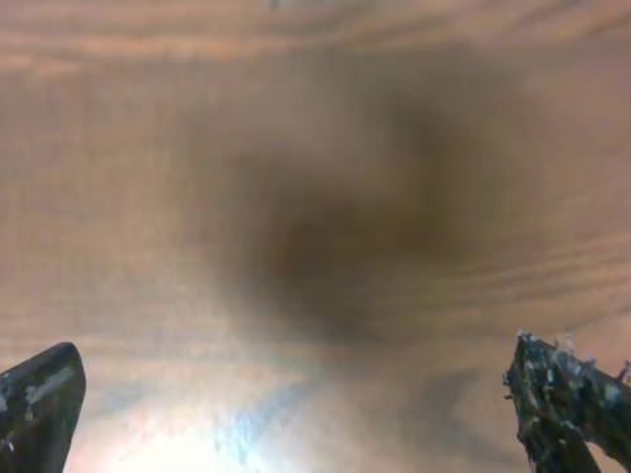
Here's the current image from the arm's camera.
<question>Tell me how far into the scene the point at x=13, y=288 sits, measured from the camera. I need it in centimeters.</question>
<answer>Roughly 20.8 centimeters.</answer>
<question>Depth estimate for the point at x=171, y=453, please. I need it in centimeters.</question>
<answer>I'd estimate 19.3 centimeters.</answer>
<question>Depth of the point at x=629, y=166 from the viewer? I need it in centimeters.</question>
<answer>I'd say 23.9 centimeters.</answer>
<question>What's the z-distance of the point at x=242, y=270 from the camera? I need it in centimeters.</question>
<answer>Roughly 21.6 centimeters from the viewpoint.</answer>
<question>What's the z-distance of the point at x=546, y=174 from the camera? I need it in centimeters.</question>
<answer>23.6 centimeters from the camera.</answer>
